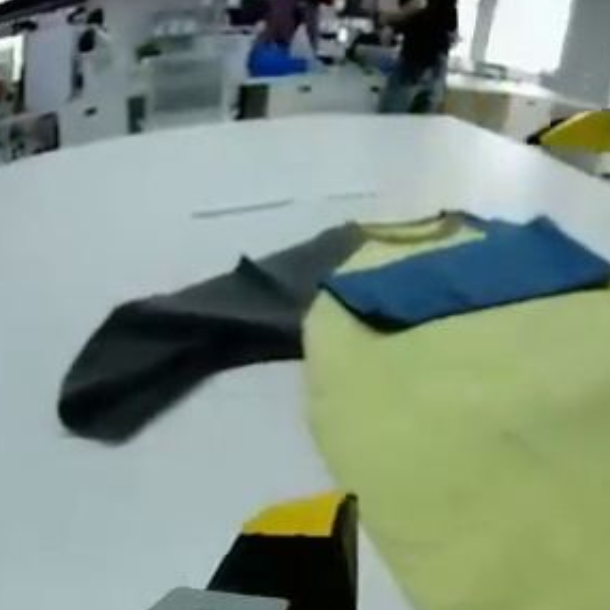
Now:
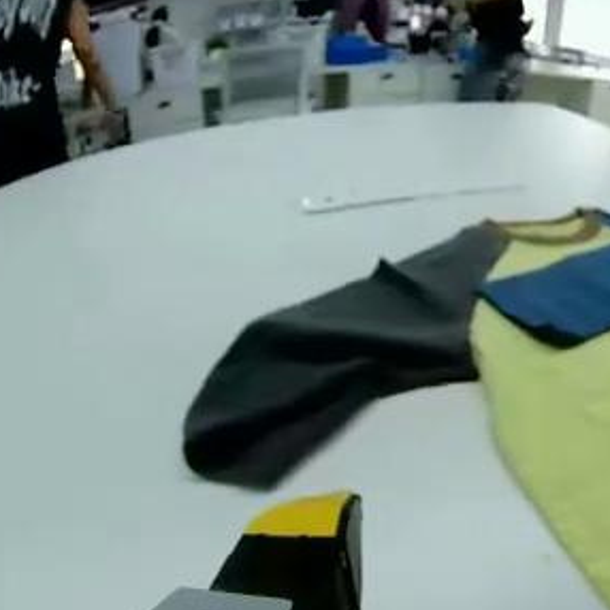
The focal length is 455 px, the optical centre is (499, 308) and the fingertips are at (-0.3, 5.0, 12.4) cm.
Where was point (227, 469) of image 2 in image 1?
[91, 427]
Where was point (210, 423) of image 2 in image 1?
[78, 387]
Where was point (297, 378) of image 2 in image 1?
[153, 352]
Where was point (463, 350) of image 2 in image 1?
[296, 333]
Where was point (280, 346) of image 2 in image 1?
[144, 325]
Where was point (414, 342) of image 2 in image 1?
[257, 325]
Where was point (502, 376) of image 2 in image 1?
[324, 356]
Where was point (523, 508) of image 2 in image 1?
[322, 471]
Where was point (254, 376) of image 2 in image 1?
[119, 349]
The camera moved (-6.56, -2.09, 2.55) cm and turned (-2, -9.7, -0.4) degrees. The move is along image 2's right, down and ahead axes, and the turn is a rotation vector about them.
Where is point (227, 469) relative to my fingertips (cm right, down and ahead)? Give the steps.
Same point in image 1: (91, 427)
Lens distortion: too large to triangulate
Depth ≈ 18.7 cm
Right of the camera ≈ -13.6 cm
Down from the camera ≈ 8.0 cm
Offset = (right, down, depth) - fingertips = (-13.6, 8.0, 18.7) - (-0.3, 5.0, 12.4) = (-13.3, 3.0, 6.3) cm
Would closing now pinch that exact spot? no
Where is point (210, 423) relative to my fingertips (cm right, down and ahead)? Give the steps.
Same point in image 1: (78, 387)
Lens distortion: too large to triangulate
Depth ≈ 19.1 cm
Right of the camera ≈ -14.7 cm
Down from the camera ≈ 5.8 cm
Offset = (right, down, depth) - fingertips = (-14.7, 5.8, 19.1) - (-0.3, 5.0, 12.4) = (-14.4, 0.8, 6.7) cm
Would closing now pinch that exact spot? no
